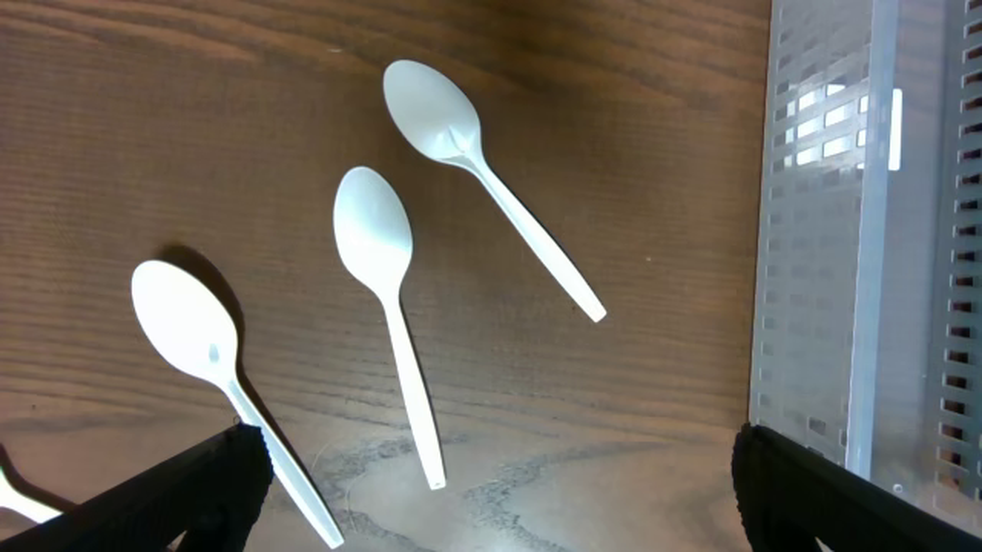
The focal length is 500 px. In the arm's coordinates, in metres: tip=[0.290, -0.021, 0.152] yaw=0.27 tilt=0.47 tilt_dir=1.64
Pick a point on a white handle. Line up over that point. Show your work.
White handle: pixel (410, 377)
Going straight down, the gripper lands at: (461, 343)
Error right in the picture: about -0.026 m
Error up in the picture: about -0.018 m
Picture right, in the arm's axes = (cos(yaw), sin(yaw)) = (cos(0.27), sin(0.27)) = (0.964, 0.267)
Picture up, in the arm's axes = (-sin(yaw), cos(yaw)) = (-0.267, 0.964)
Move = error right * picture right + error up * picture up = -0.026 * (0.964, 0.267) + (-0.018) * (-0.267, 0.964) = (-0.020, -0.024) m
New position = tip + move = (0.290, -0.021) + (-0.020, -0.024) = (0.270, -0.045) m
Length of the move = sqrt((-0.020)^2 + (-0.024)^2) = 0.031 m
Lined up before the move (within 0.02 m)? 0.031 >= 0.02, so no
